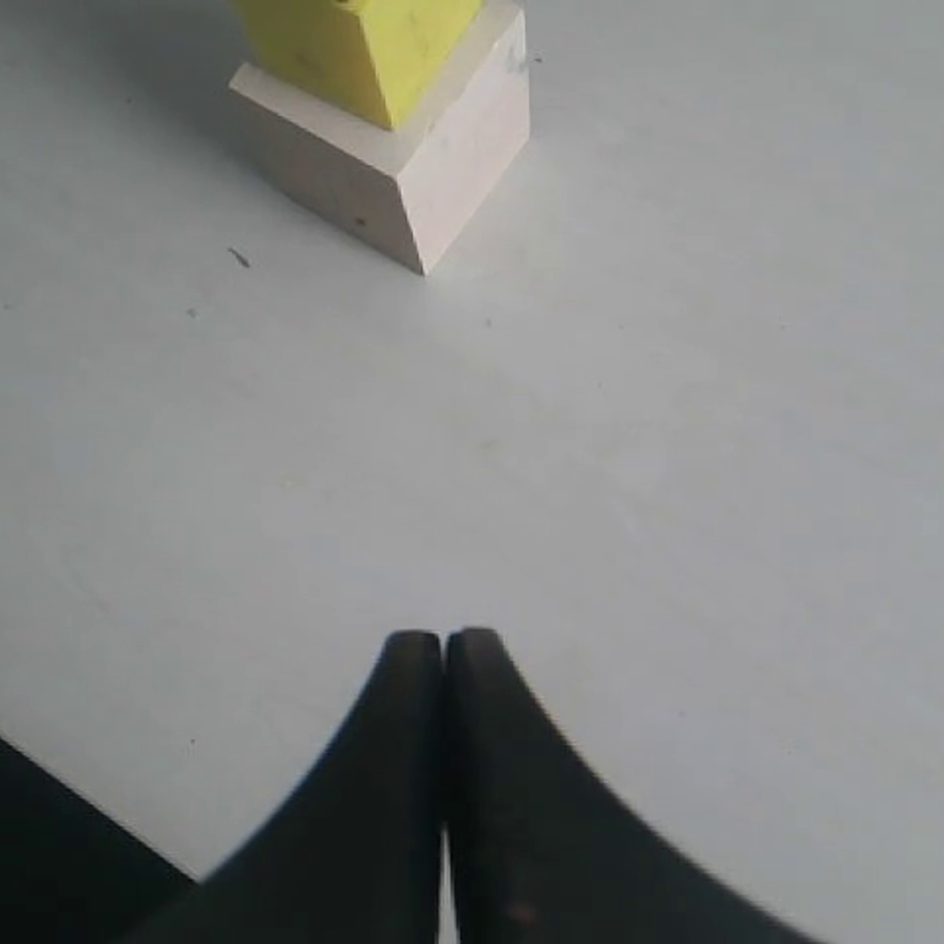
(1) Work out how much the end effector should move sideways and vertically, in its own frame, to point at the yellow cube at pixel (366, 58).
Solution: left 2.0 centimetres, up 7.8 centimetres
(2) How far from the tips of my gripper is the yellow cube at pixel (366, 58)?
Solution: 24.1 centimetres
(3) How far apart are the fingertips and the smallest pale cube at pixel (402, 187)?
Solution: 25.7 centimetres
